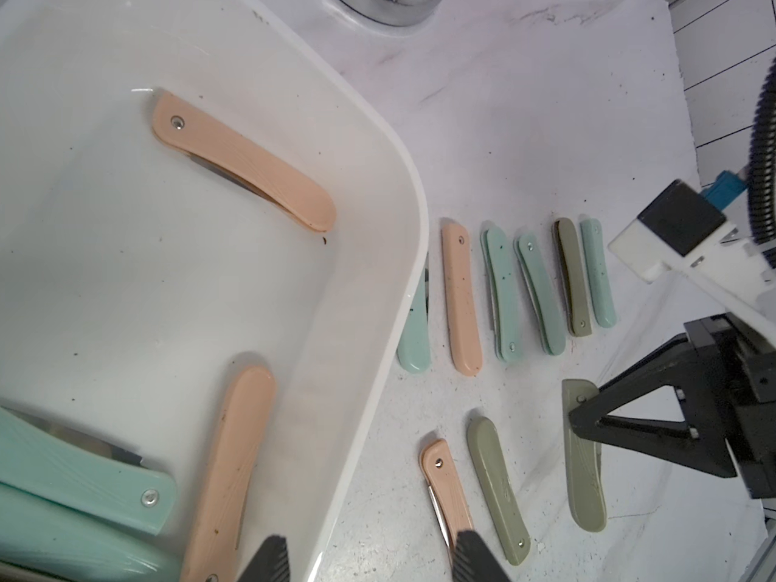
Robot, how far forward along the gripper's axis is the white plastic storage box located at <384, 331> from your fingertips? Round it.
Approx. 10 centimetres.
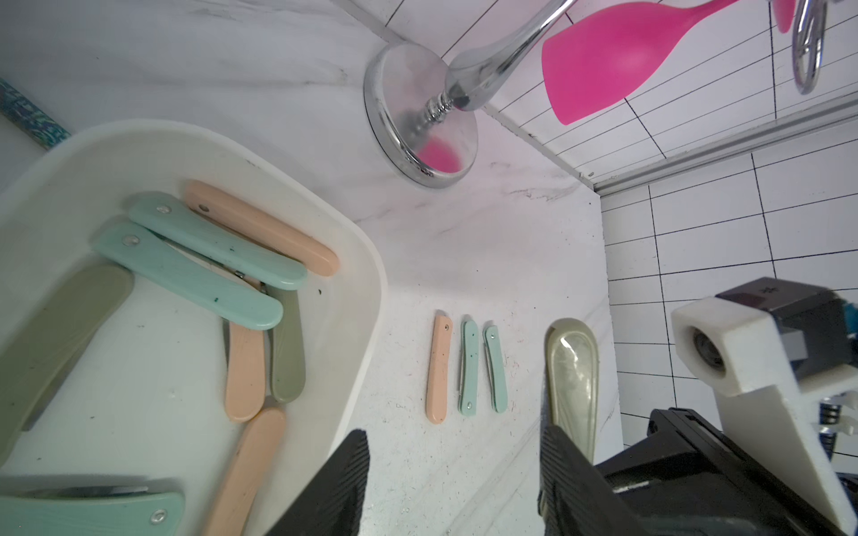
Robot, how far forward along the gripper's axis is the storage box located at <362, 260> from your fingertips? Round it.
Approx. 13 centimetres.
